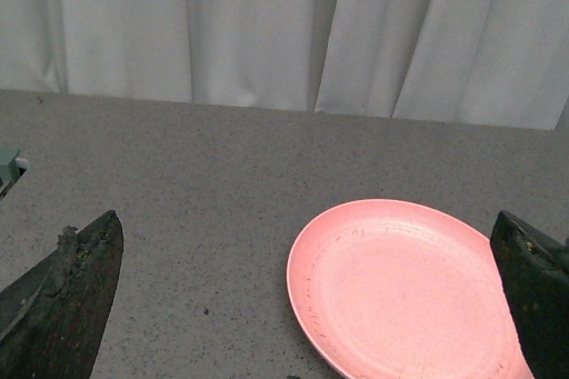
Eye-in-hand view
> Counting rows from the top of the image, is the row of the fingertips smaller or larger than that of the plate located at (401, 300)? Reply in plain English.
The row number is smaller for the fingertips.
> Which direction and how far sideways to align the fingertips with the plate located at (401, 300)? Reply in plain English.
It comes to 12.0 centimeters to the right.
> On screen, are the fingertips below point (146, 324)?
No.
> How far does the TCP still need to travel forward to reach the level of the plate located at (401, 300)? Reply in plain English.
Close to 20.4 centimeters.
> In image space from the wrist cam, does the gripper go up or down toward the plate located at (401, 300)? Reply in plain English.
Shift down.
